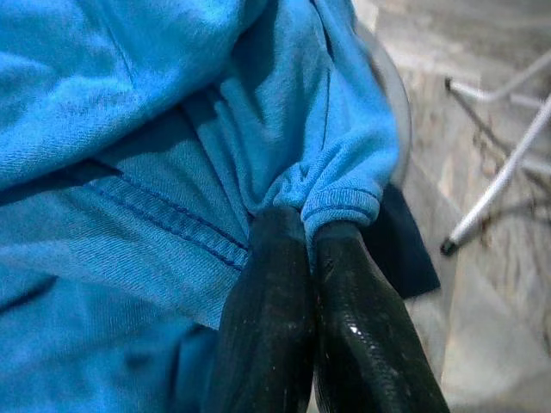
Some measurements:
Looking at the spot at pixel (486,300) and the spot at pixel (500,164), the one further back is the spot at pixel (500,164).
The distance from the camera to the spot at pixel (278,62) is 109 mm.
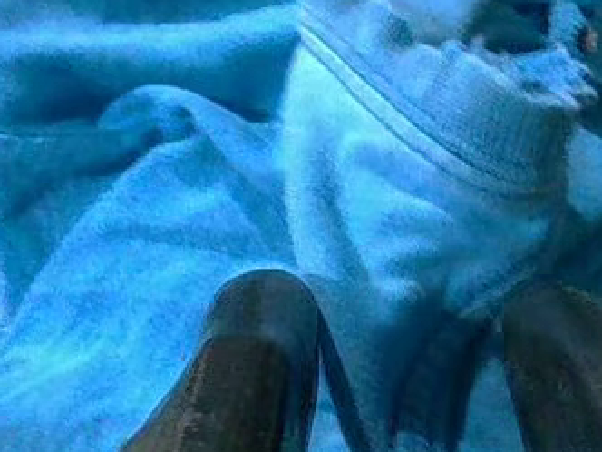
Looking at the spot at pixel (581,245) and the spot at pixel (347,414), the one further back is the spot at pixel (581,245).
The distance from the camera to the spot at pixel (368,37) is 122 mm.
